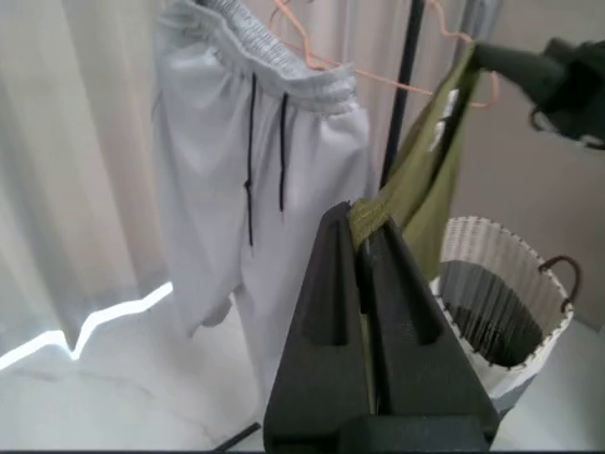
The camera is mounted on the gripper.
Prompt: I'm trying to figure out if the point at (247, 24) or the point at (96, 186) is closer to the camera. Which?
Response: the point at (247, 24)

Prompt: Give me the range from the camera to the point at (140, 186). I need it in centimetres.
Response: 125.1 centimetres

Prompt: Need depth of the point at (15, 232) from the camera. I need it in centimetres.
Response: 109.1 centimetres

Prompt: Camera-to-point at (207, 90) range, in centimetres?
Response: 49.0 centimetres

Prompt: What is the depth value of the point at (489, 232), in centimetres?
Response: 115.4 centimetres

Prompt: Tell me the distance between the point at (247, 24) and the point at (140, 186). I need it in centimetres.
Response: 91.2 centimetres

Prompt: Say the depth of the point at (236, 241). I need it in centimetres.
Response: 59.6 centimetres

